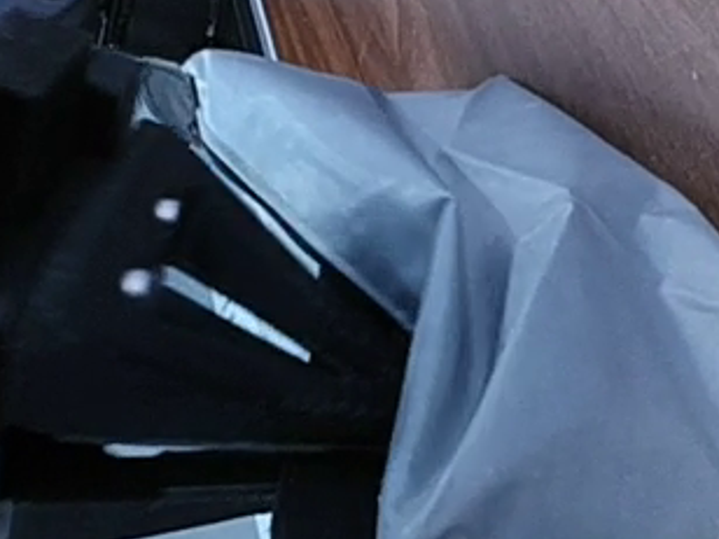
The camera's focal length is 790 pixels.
Checking the point at column 145, row 199 against the point at column 678, row 159, the farther from the camera turns out to be the point at column 678, row 159.
The real-world distance between the point at column 678, row 159 and the point at column 267, row 248 is approximately 117 millimeters.
From the point at column 136, row 134 to the point at column 145, row 199 it is 16 millimeters.
The point at column 267, row 248 lies at roughly 139 millimeters from the camera.
Going straight from the point at column 122, row 169 to the point at column 92, row 134 covers 8 millimeters.
Relative to the camera, the point at column 92, row 134 sits at a depth of 128 millimeters.
From the look of it, the point at column 122, row 169 is 128 millimeters from the camera.
